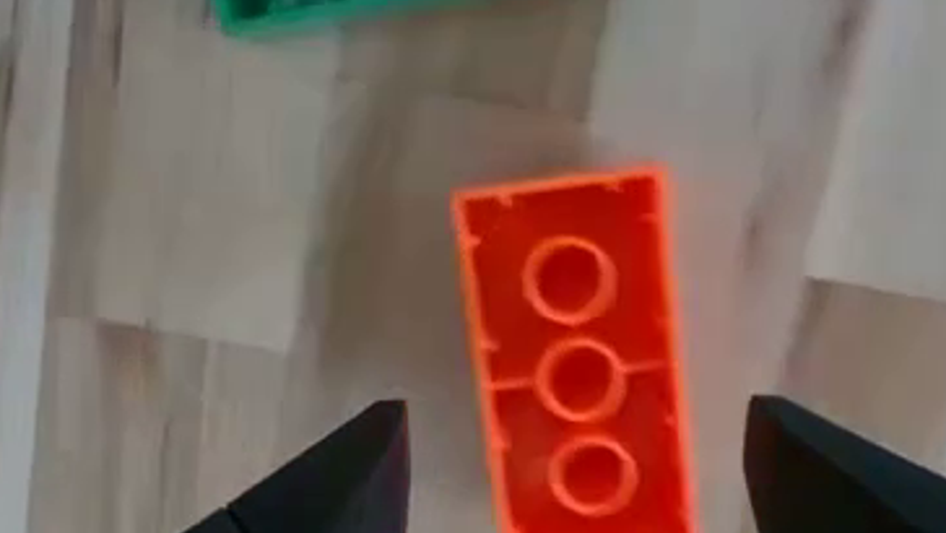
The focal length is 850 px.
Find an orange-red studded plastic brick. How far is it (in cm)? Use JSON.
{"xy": [565, 370], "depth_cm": 13.1}
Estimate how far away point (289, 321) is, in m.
0.149
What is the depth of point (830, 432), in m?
0.093
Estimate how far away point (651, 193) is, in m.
0.126
